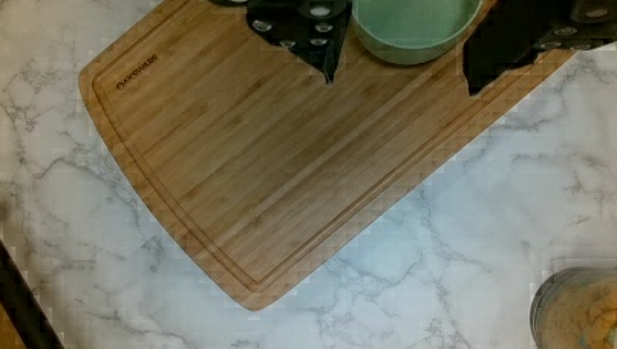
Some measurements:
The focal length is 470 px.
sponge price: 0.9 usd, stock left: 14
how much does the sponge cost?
the sponge costs 0.9 usd.
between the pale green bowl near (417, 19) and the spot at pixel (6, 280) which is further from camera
the pale green bowl near (417, 19)
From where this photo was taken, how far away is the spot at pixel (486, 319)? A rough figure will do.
42 cm
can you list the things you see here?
there's a wooden cutting board, a green bowl, a round container with something orange in it, and a marbled countertop, plus the black gripper fingers.
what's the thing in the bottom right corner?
a round container with something orange inside
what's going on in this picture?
a black gripper is held over a wooden cutting board with a green bowl on it, all on a white and grey marbled surface.
